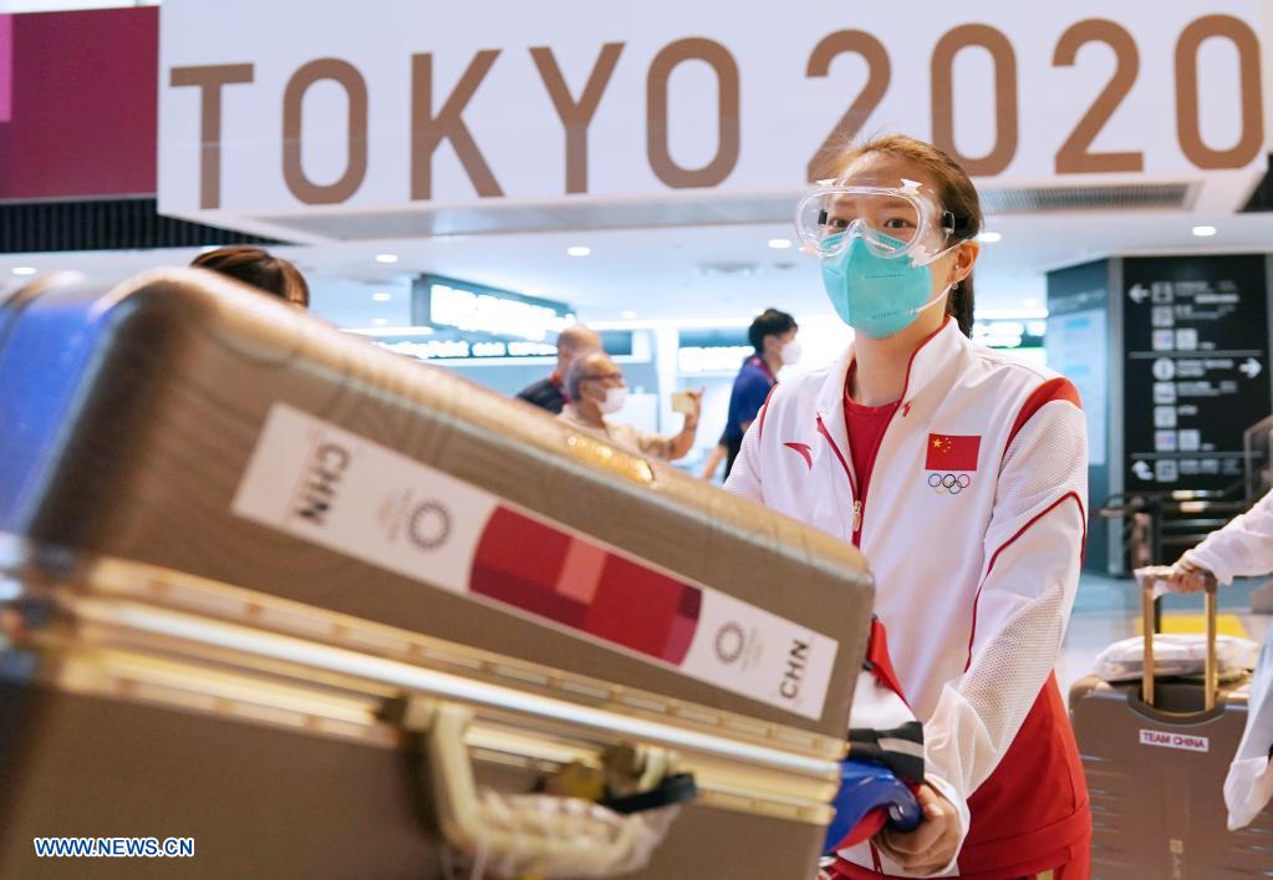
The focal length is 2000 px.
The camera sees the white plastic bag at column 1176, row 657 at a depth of 12.7 feet.
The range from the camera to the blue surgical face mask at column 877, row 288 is 7.0 feet.
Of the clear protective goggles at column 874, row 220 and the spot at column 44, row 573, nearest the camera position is the spot at column 44, row 573.
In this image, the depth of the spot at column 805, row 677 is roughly 4.6 feet.
